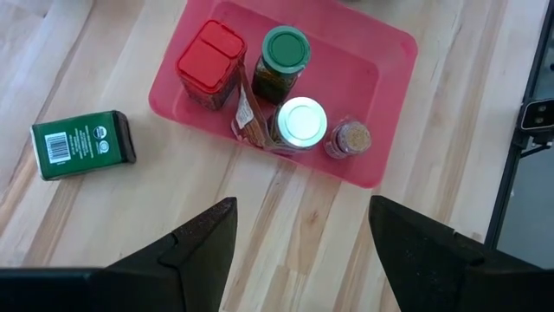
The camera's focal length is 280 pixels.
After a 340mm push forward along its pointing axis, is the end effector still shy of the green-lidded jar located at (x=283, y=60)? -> no
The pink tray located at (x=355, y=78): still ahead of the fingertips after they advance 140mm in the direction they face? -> yes
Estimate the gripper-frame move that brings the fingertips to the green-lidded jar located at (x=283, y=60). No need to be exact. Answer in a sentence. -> The TCP reaches the green-lidded jar located at (x=283, y=60) after a tool-frame translation of 7mm to the left, 53mm up and 165mm forward.
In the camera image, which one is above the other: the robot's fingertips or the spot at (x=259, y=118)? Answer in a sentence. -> The spot at (x=259, y=118) appears above the robot's fingertips in the camera image.
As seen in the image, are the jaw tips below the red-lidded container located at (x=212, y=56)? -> Yes.
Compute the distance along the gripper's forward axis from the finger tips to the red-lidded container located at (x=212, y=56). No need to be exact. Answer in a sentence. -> The remaining forward travel before the fingers are even with the red-lidded container is 182mm.
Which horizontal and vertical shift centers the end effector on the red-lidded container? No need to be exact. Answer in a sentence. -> The horizontal and vertical correction to target the red-lidded container is 73mm to the left and 56mm up.
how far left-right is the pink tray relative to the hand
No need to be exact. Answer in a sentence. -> I need to move sideways to line up with the pink tray, and the move is 90mm to the right.
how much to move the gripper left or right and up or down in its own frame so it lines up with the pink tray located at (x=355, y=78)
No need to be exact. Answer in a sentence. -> In the gripper frame, pointing the fingers straight at the pink tray located at (x=355, y=78) calls for a shift of 90mm to the right and 28mm up.
